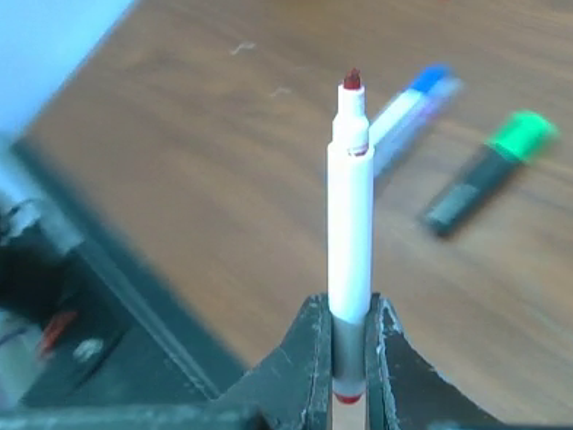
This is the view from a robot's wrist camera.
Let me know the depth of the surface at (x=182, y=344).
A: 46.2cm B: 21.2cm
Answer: A
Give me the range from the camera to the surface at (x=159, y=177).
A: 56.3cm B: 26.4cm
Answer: A
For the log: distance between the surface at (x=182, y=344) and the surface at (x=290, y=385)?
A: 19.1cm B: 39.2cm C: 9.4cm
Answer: B
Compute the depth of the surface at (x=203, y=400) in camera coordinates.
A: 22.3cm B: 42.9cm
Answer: B
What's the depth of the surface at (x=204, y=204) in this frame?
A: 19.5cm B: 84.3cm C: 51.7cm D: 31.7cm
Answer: C
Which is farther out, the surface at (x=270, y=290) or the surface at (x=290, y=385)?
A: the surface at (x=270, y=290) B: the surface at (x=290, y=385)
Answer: A
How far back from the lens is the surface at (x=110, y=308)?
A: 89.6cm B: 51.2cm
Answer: B
